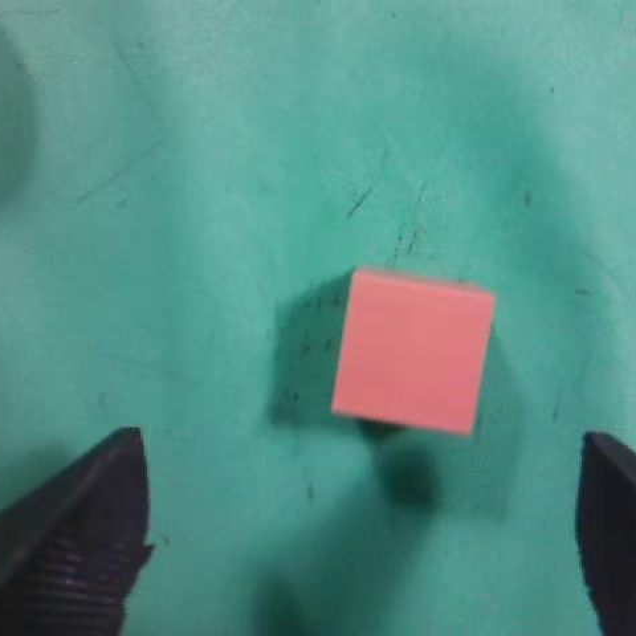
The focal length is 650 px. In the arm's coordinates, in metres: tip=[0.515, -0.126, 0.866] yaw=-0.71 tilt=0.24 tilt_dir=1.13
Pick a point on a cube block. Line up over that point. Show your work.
Cube block: at (415, 347)
Where the gripper would land: (363, 394)
Gap right in the picture ≈ 0.011 m
Gap up in the picture ≈ 0.011 m
Picture right, in the arm's axes = (cos(yaw), sin(yaw)) = (cos(-0.71), sin(-0.71)) = (0.758, -0.652)
Picture up, in the arm's axes = (-sin(yaw), cos(yaw)) = (0.652, 0.758)
Move = gap right × picture right + gap up × picture up = 0.011 × (0.758, -0.652) + 0.011 × (0.652, 0.758) = (0.016, 0.001) m
Target = tip + move = (0.515, -0.126) + (0.016, 0.001) = (0.531, -0.125) m
Length of the move = √(0.016² + 0.001²) = 0.016 m
Lined up before the move (within 0.02 m)? 0.016 < 0.02, so yes
